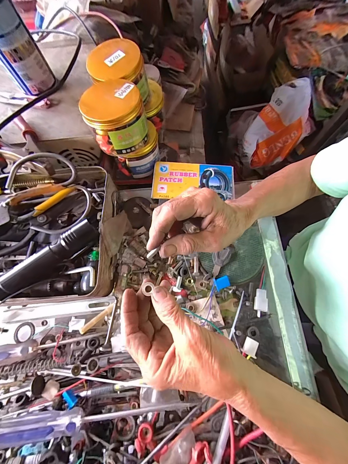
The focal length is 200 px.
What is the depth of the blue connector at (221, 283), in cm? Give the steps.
Edge pixels: (213, 286), (229, 279)
Physical size ≈ 2.6 cm
Size in the image = √((229 - 213)² + (286 - 279)²) = 17 px
Distance = focal length · physical size / size in the image = 200 · 2.6 / 17 = 30.6 cm
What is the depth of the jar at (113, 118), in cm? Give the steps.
Edge pixels: (113, 80), (113, 156)
Physical size ≈ 11.0 cm
Size in the image = 156 - 80 = 76 px
Distance = focal length · physical size / size in the image = 200 · 11.0 / 76 = 28.9 cm
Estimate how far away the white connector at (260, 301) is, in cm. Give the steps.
Edge pixels: (259, 288), (259, 317)
Physical size ≈ 4.3 cm
Size in the image = 317 - 288 = 29 px
Distance = focal length · physical size / size in the image = 200 · 4.3 / 29 = 29.7 cm
